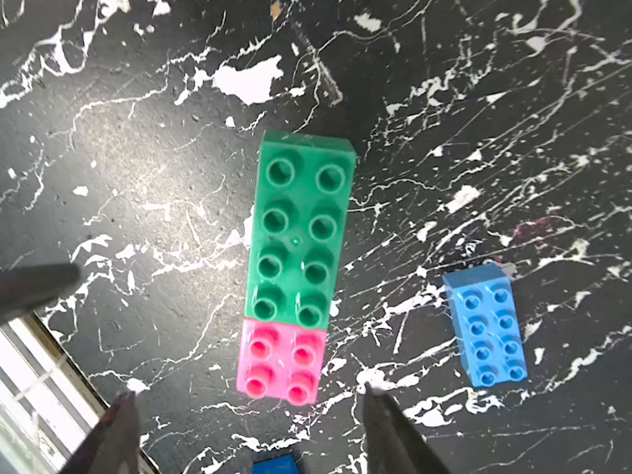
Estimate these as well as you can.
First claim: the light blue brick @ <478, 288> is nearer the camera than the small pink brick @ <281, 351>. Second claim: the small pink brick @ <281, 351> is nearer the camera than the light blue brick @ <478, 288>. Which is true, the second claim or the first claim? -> the second claim
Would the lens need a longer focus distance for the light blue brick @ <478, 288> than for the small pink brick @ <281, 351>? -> yes
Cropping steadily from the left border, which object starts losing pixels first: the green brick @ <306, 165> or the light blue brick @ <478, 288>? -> the green brick
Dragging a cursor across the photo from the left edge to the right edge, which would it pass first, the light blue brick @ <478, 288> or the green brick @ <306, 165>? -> the green brick
